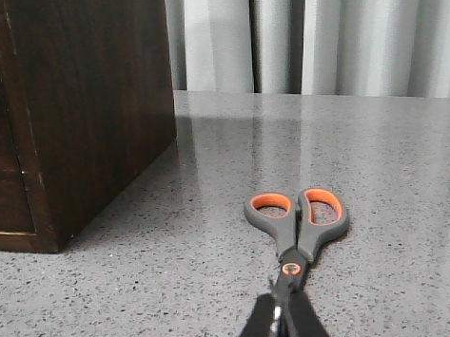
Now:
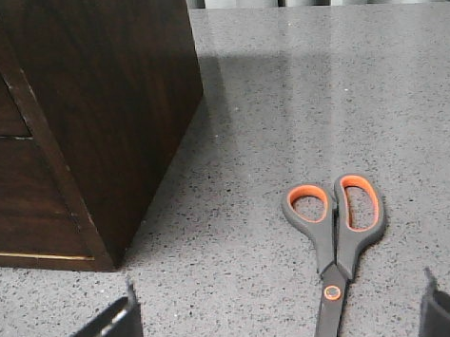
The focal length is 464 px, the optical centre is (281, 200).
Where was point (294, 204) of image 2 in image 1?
[257, 208]
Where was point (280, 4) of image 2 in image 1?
[255, 91]
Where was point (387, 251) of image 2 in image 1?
[350, 246]
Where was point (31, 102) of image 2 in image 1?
[5, 29]
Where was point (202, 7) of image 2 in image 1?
[184, 89]
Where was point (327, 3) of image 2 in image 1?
[298, 92]
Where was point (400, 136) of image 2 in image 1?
[363, 171]
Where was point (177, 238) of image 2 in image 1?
[130, 231]
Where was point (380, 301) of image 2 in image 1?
[341, 282]
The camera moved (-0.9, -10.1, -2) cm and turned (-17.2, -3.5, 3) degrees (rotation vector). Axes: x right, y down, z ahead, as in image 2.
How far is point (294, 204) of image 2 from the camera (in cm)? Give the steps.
Same point in image 1: (257, 208)
Lens distortion: small
Without the rotation = (257, 208) rotated by (17.2, 3.5, -3) degrees = (282, 66)
Parallax in y = 66 - 204 = -138 px
Pixels from centre = 66 - 200 = -134 px
Depth = (focal length * move down - pixels from centre * move ahead) / parallax = (464 * (-10.1) - (-134) * (-2)) / (-138) = (-4686.4 - 268) / (-138) = -4954.4 / (-138) = 35.9 cm
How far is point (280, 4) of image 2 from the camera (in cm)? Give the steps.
Same point in image 1: (255, 91)
Lens distortion: small
Without the rotation = (255, 91) rotated by (17.2, 3.5, -3) degrees = (272, -71)
Parallax in y = -71 - 4 = -75 px
Pixels from centre = -71 - 200 = -271 px
Depth = (focal length * move down - pixels from centre * move ahead) / parallax = (464 * (-10.1) - (-271) * (-2)) / (-75) = (-4686.4 - 542) / (-75) = -5228.4 / (-75) = 69.7 cm
